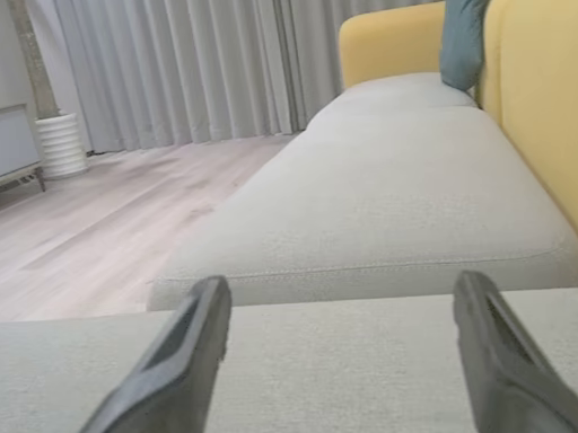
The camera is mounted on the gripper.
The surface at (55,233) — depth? 2.347 m
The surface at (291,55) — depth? 3.906 m
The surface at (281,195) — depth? 0.899 m
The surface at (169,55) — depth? 4.091 m
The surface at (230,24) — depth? 3.926 m
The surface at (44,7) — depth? 4.046 m
